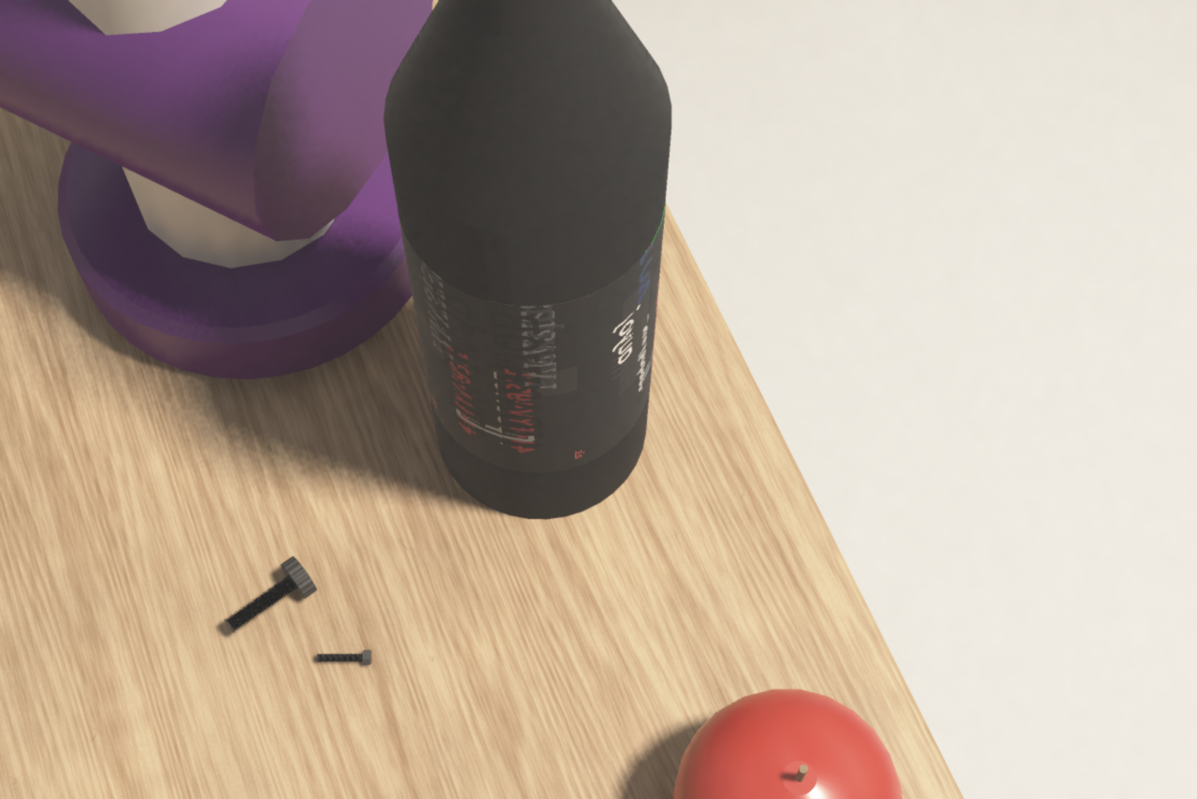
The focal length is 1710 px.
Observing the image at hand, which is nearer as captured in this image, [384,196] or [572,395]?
[572,395]

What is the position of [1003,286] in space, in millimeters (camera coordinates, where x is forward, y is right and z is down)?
(1632, 387, -108)

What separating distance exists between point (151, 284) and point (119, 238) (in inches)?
0.93

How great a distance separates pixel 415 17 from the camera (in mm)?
556

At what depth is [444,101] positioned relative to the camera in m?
0.417

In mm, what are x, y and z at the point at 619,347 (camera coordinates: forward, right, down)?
(506, 6, -15)

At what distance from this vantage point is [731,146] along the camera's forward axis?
170.2 cm

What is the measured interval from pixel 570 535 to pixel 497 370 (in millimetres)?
112

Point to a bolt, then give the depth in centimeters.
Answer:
[346, 657], 57.2 centimeters

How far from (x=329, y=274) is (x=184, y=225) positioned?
52mm

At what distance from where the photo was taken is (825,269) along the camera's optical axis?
1638mm

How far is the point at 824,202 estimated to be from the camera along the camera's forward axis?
1.673m

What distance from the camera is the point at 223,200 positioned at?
51.7cm

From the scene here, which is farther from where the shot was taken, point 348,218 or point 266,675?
point 348,218

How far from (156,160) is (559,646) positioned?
206mm

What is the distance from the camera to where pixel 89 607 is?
582mm

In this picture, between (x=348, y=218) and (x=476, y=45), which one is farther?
(x=348, y=218)

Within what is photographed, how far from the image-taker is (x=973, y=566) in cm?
150.3
